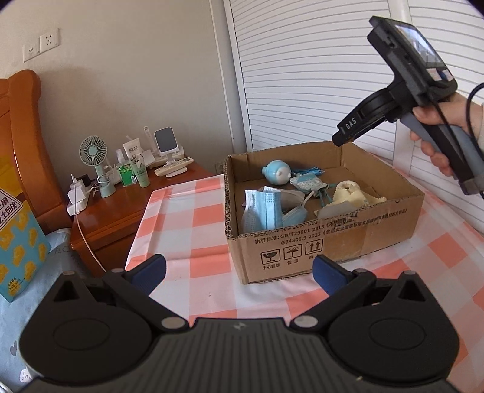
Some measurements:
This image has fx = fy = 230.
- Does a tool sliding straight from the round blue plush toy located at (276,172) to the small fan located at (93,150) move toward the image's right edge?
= no
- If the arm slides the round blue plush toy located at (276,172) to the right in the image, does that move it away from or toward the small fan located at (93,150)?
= away from
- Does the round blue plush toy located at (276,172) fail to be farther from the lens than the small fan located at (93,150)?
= yes
